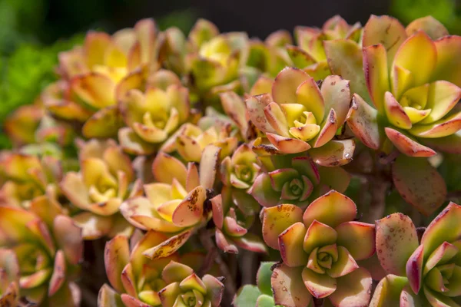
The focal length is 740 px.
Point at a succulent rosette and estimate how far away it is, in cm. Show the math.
Location: (102, 76)
Opposite edges: (64, 117), (153, 21)
Apparent size = √((153 - 64)² + (117 - 21)²) = 131 px
Actual size ≈ 9.0 cm
Distance from the camera = focal length × actual size / apparent size = 740 × 9.0 / 131 = 50.8 cm
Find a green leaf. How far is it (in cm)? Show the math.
Location: (419, 183)
Opposite edges: (397, 157), (438, 206)
Apparent size = √((438 - 397)² + (206 - 157)²) = 64 px
Actual size ≈ 3.5 cm
Distance from the camera = focal length × actual size / apparent size = 740 × 3.5 / 64 = 40.5 cm
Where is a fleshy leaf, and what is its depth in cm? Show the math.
Location: (376, 74)
Opposite edges: (373, 44), (379, 111)
Apparent size = √((379 - 373)² + (111 - 44)²) = 67 px
Actual size ≈ 3.6 cm
Distance from the camera = focal length × actual size / apparent size = 740 × 3.6 / 67 = 39.8 cm
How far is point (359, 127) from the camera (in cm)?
37.8
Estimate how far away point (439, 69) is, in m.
0.411
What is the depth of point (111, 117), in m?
0.482
